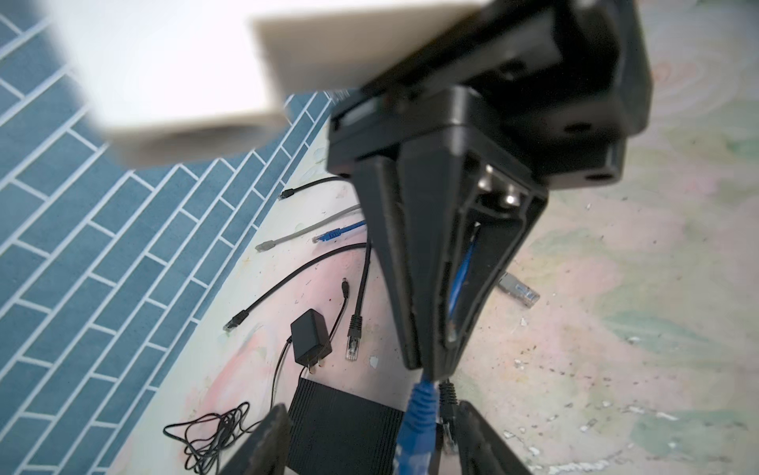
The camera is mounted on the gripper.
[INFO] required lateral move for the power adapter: Left
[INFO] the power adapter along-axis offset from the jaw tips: 15.6 centimeters
